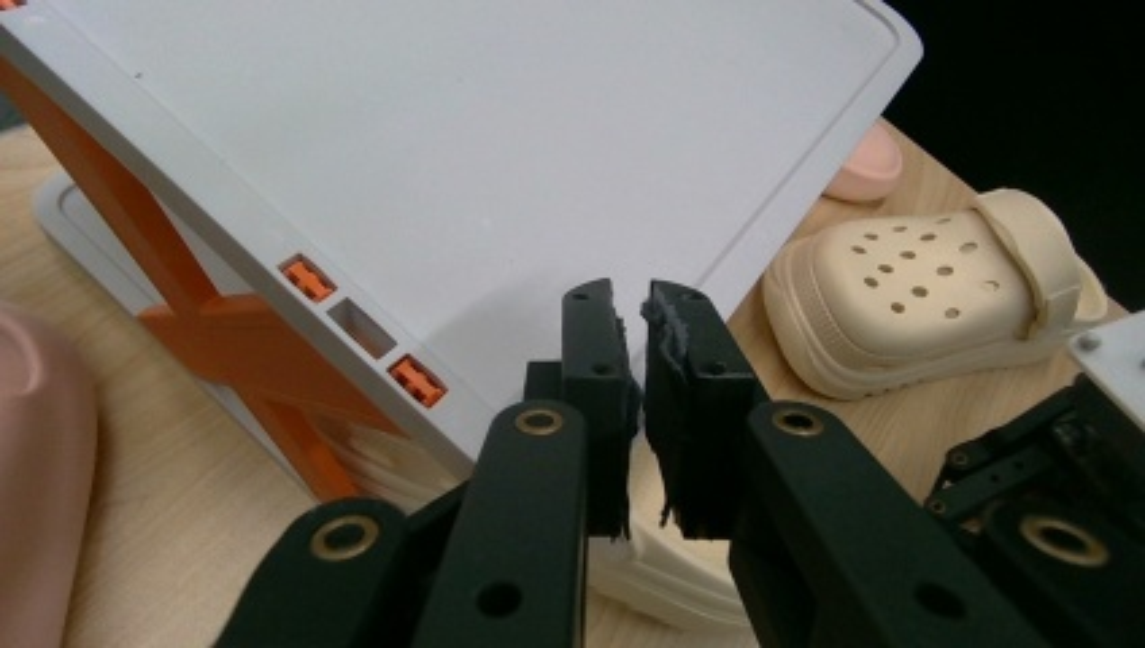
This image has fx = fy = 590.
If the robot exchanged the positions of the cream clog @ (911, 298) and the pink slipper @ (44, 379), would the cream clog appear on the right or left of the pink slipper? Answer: Left
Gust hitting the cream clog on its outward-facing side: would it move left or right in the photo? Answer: Left
